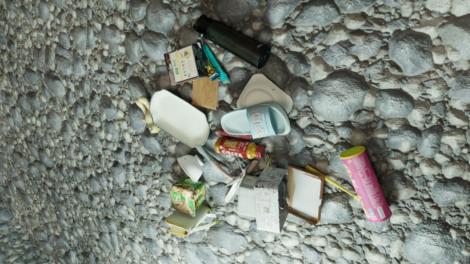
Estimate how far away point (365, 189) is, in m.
0.914
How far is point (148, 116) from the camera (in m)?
1.279
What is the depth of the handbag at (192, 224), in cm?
131.4
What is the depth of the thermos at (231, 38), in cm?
101.0
